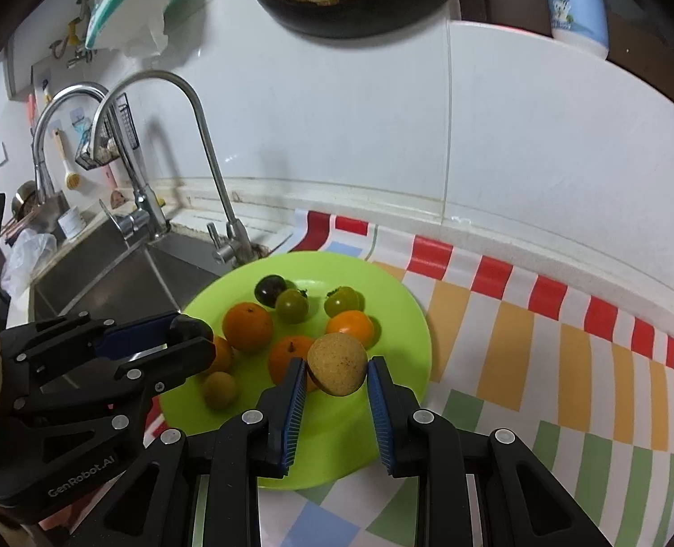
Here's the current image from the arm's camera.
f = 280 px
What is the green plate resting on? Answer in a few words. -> a colourful striped cloth
Let me know the depth of the striped mat at 557,363. -> Looks like 0.170 metres.
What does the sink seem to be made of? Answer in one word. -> Metal
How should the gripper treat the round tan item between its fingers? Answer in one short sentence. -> Hold it firmly enough not to drop it, but gently enough not to bruise it.
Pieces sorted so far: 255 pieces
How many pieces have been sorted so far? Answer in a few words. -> 255 pieces
Is the tan round fruit at 337,370 in excess of 0.2 metres from the lens? True or false? -> False.
